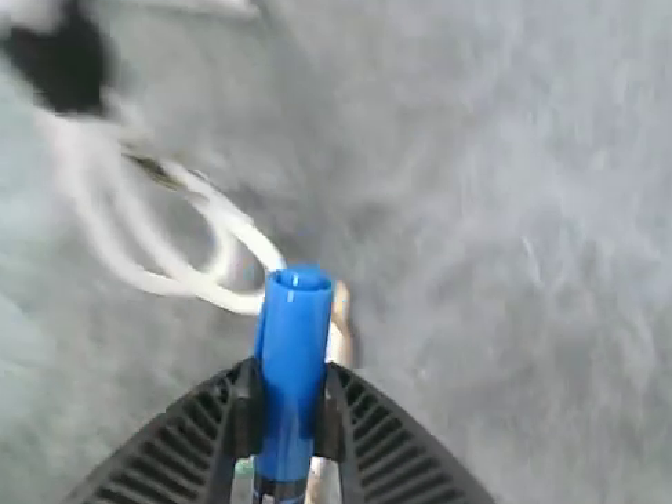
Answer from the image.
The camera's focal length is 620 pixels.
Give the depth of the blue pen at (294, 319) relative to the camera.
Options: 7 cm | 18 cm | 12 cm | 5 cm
12 cm
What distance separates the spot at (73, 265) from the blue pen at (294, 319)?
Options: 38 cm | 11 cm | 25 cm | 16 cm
16 cm
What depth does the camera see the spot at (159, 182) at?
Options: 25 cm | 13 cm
25 cm
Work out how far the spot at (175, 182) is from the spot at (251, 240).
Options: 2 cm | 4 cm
4 cm
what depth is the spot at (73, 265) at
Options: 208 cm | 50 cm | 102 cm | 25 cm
25 cm
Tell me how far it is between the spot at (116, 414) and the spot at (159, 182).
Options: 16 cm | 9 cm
9 cm
